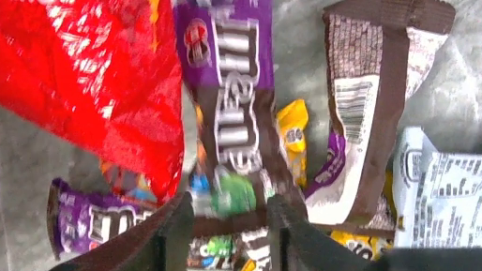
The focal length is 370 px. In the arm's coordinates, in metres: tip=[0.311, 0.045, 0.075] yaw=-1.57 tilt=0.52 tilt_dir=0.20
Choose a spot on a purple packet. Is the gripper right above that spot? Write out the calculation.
Purple packet: at (228, 73)
Spot straight below the gripper: (236, 196)
Offset right in the picture ≈ -0.006 m
Offset up in the picture ≈ 0.047 m
Picture right, in the arm's axes = (cos(yaw), sin(yaw)) = (cos(-1.57), sin(-1.57)) = (0.001, -1.000)
Picture up, in the arm's axes = (-sin(yaw), cos(yaw)) = (1.000, 0.001)
Move = offset right · picture right + offset up · picture up = -0.006 · (0.001, -1.000) + 0.047 · (1.000, 0.001) = (0.047, 0.006) m
Goal = tip + move = (0.311, 0.045) + (0.047, 0.006) = (0.358, 0.051) m
Length of the move = √(0.047² + 0.006²) = 0.047 m
Lined up (within 0.02 m)? 0.047 ≥ 0.02, so no
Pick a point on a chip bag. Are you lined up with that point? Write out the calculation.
Chip bag: at (51, 36)
Spot straight below the gripper: (236, 196)
Offset right in the picture ≈ -0.051 m
Offset up in the picture ≈ 0.063 m
Picture right, in the arm's axes = (cos(yaw), sin(yaw)) = (cos(-1.57), sin(-1.57)) = (0.001, -1.000)
Picture up, in the arm's axes = (-sin(yaw), cos(yaw)) = (1.000, 0.001)
Move = offset right · picture right + offset up · picture up = -0.051 · (0.001, -1.000) + 0.063 · (1.000, 0.001) = (0.063, 0.051) m
Goal = tip + move = (0.311, 0.045) + (0.063, 0.051) = (0.374, 0.096) m
Length of the move = √(0.063² + 0.051²) = 0.081 m
Lined up (within 0.02 m)? 0.081 ≥ 0.02, so no
